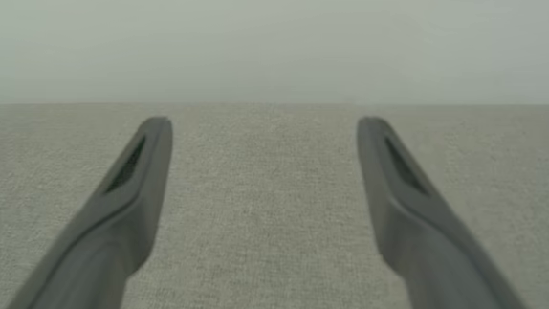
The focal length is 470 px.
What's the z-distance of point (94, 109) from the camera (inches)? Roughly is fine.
20 inches

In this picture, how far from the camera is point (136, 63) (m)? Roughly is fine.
0.68 meters

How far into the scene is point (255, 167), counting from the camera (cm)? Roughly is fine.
39 centimeters

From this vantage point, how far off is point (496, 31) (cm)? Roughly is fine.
59 centimeters

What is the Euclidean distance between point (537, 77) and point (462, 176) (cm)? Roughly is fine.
34 centimeters

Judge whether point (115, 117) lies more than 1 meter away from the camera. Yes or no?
no

